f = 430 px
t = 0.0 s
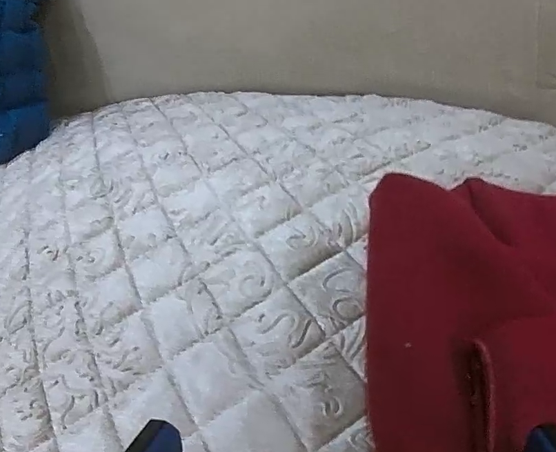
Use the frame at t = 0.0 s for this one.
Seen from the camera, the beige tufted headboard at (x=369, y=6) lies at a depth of 0.292m.
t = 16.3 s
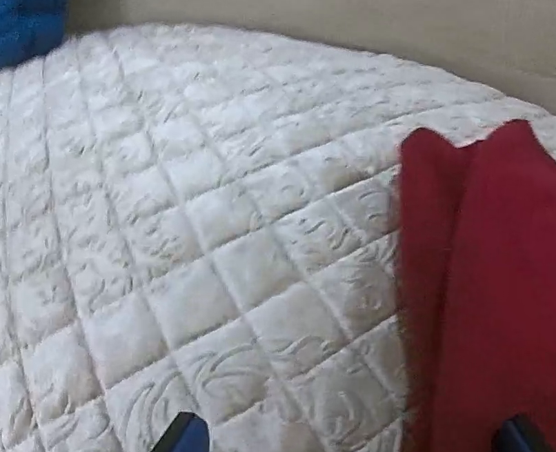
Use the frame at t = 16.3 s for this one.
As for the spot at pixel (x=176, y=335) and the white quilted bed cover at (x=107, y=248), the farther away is the white quilted bed cover at (x=107, y=248).
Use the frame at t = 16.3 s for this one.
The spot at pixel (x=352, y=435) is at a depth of 0.133m.
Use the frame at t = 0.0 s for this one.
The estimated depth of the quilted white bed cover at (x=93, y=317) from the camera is 0.194m.
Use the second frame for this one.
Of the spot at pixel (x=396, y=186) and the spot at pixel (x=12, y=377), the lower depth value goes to the spot at pixel (x=12, y=377).
